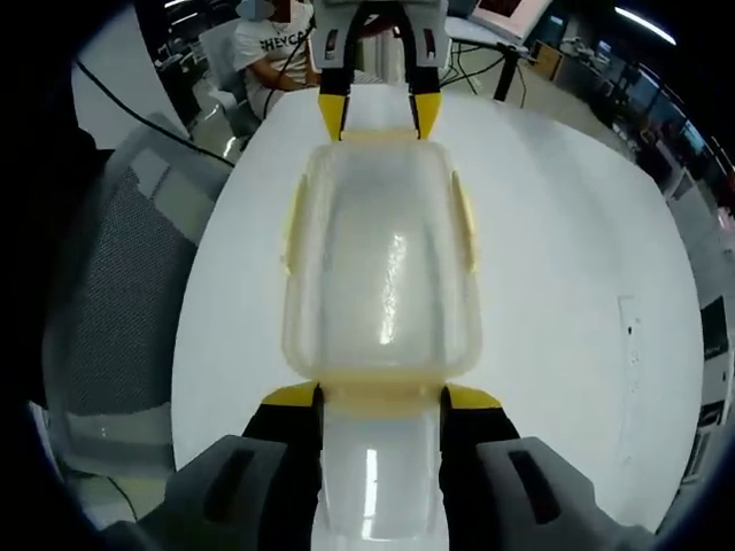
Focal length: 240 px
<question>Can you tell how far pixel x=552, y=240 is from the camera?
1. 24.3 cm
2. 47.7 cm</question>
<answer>1</answer>
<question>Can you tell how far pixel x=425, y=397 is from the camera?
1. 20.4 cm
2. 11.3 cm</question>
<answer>2</answer>
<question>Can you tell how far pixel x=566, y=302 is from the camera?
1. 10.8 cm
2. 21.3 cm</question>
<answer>2</answer>
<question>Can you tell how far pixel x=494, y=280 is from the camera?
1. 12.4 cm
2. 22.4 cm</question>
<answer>2</answer>
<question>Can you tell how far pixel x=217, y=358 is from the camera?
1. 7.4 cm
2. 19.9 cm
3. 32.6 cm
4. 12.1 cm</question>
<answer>2</answer>
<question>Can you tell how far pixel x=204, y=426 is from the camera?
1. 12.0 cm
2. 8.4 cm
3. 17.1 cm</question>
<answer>3</answer>
